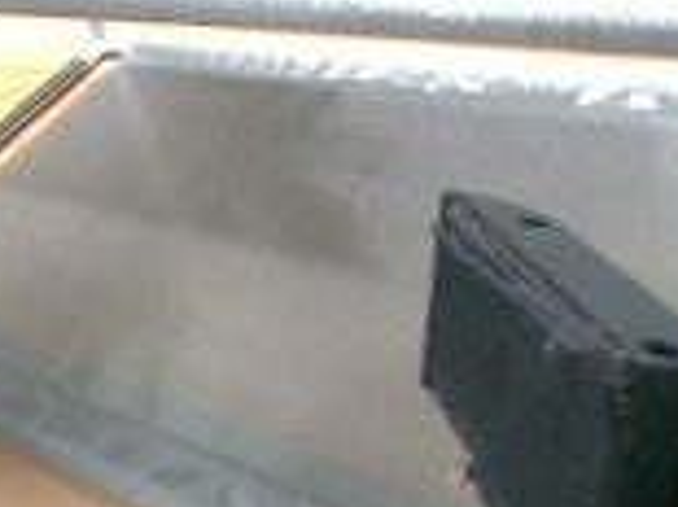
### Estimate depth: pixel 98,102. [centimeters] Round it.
53 centimeters

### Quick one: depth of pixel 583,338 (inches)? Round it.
3 inches

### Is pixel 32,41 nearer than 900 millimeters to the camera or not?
yes

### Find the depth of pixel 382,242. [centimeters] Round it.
40 centimeters

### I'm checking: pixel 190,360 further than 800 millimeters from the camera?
no

